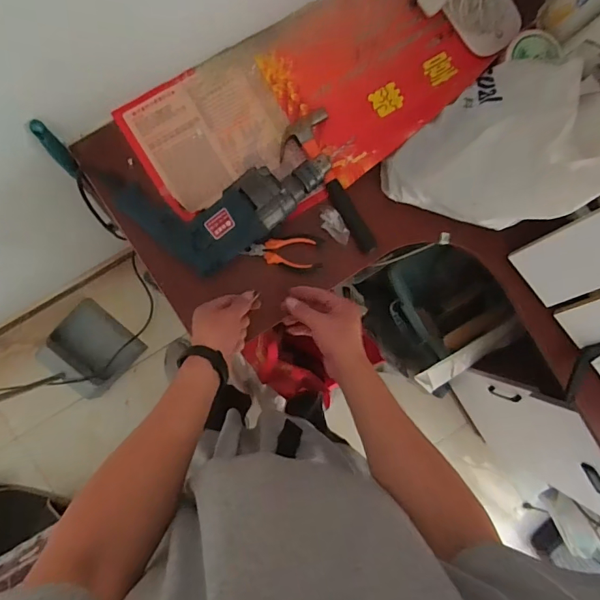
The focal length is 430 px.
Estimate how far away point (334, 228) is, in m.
0.676
